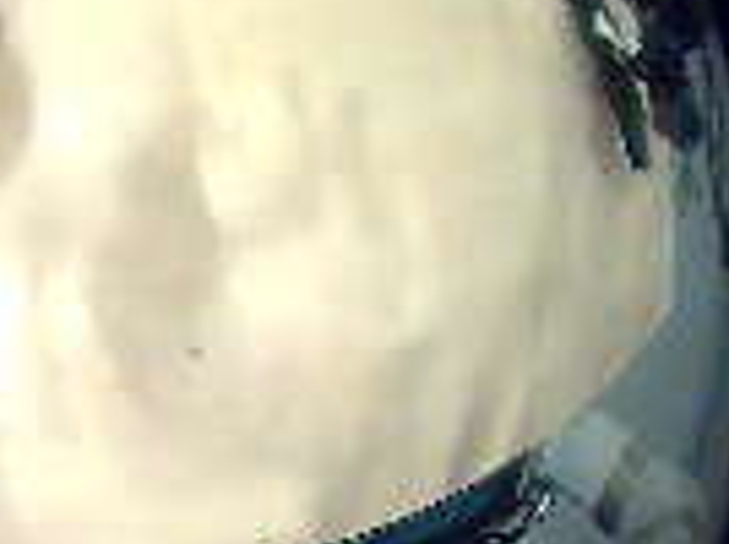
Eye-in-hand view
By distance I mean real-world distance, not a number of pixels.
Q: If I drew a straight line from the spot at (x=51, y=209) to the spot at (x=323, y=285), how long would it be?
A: About 17.9 centimetres.
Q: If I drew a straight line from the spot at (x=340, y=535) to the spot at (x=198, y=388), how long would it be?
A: About 19.9 centimetres.
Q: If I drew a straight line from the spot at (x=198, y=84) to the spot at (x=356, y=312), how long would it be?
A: About 17.7 centimetres.
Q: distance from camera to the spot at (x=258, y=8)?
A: About 24.8 centimetres.
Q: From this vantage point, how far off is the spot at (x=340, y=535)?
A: About 35.0 centimetres.
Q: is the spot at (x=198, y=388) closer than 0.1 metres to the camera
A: Nope.
